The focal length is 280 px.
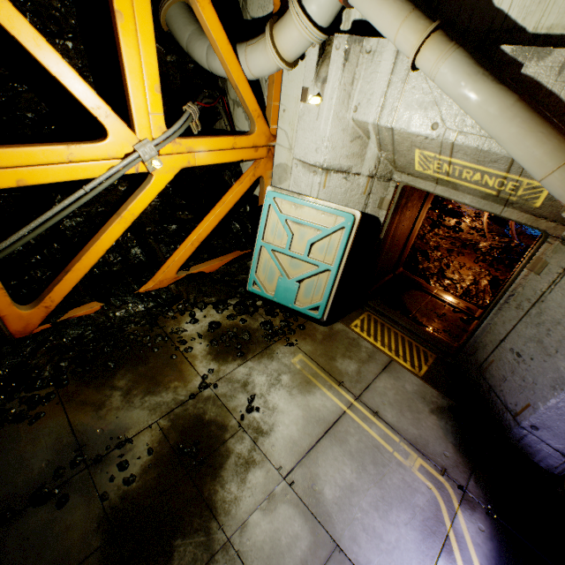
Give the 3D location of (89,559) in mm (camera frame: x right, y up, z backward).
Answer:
(-1706, -2447, -2498)

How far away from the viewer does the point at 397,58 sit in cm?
326

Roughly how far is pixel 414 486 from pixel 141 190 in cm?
524

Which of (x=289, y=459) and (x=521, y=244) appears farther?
(x=521, y=244)

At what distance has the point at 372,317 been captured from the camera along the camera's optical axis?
5406 millimetres

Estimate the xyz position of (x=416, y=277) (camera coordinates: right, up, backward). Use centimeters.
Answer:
(311, 11, -657)

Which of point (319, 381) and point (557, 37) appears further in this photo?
point (319, 381)

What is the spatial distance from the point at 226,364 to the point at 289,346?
3.44 ft

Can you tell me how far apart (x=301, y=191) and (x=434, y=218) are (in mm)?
6848

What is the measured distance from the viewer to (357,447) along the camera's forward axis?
353 centimetres

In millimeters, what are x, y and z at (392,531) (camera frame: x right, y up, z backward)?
(1131, -2558, -2908)

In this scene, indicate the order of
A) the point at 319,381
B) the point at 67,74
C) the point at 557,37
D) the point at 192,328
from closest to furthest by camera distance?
the point at 557,37, the point at 67,74, the point at 319,381, the point at 192,328

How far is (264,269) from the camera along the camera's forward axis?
5.17 metres

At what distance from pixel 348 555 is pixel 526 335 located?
3.24m

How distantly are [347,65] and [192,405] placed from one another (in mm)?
4819

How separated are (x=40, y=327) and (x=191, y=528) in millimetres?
3406

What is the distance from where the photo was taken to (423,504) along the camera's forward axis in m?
3.13

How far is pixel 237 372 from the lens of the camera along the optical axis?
4.16 metres

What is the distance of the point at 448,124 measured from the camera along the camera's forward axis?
3146 millimetres

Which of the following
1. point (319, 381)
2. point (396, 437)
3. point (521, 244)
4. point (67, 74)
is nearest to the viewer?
point (67, 74)

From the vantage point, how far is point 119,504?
9.25 ft

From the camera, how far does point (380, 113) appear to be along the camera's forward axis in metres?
3.61

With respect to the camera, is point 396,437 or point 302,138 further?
point 302,138
